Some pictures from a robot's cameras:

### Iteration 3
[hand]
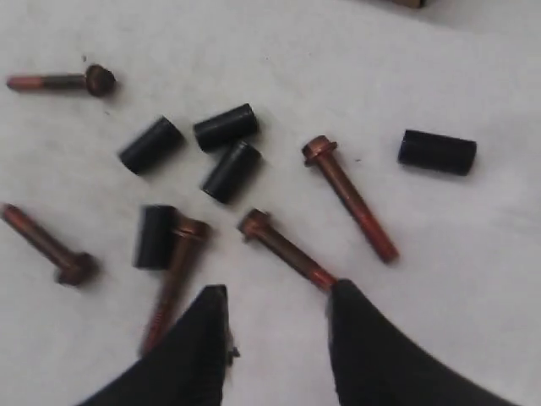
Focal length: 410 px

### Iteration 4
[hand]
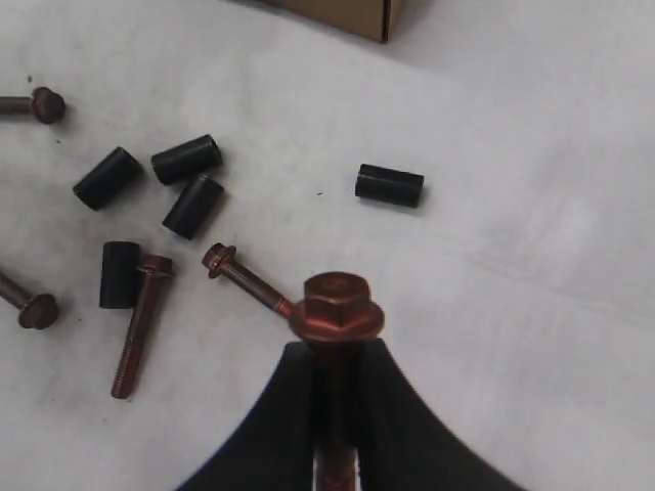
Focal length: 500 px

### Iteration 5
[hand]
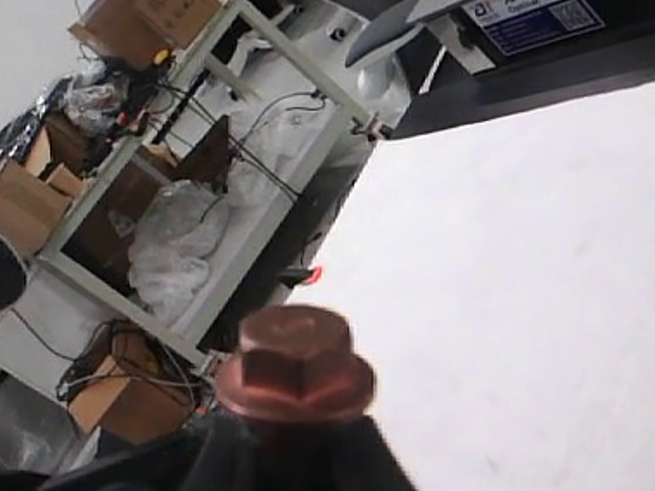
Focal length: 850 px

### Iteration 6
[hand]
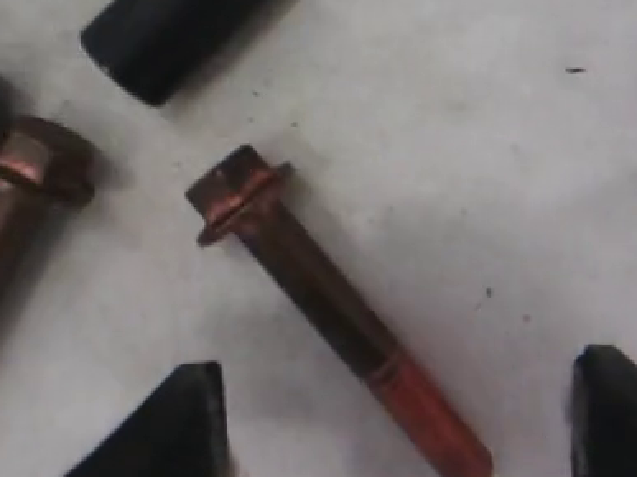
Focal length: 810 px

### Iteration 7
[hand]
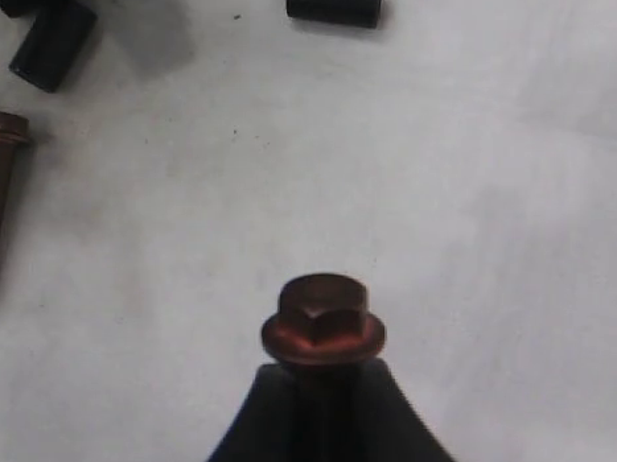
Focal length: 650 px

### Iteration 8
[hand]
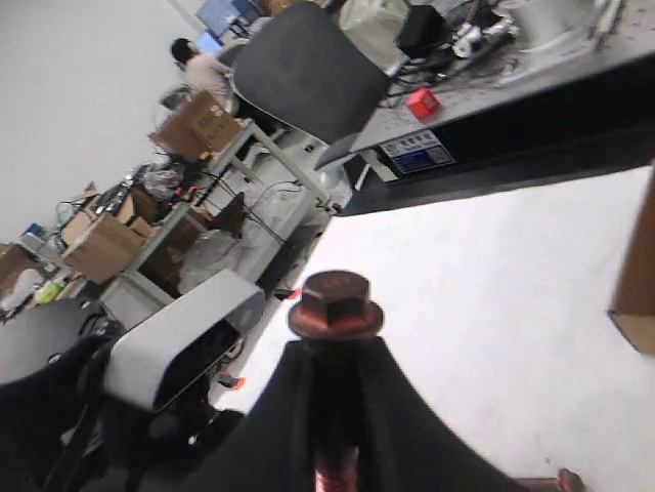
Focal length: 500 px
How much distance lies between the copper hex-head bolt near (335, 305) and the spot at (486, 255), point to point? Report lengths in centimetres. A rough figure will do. 48 cm.
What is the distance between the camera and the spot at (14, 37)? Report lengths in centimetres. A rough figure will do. 353 cm.
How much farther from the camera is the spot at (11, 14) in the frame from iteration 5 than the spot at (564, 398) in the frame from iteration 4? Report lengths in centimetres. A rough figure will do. 352 cm.
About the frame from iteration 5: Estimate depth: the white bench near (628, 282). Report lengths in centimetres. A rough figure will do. 48 cm.
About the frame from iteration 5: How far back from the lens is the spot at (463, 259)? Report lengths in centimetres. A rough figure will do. 61 cm.
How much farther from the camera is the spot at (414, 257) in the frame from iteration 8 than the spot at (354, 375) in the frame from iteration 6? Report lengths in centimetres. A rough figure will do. 48 cm.
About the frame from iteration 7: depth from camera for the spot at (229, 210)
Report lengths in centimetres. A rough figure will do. 23 cm.
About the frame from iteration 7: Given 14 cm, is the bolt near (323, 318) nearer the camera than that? Yes.
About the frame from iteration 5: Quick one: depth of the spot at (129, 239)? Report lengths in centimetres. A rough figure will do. 291 cm.
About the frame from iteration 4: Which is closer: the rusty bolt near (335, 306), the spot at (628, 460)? The rusty bolt near (335, 306).
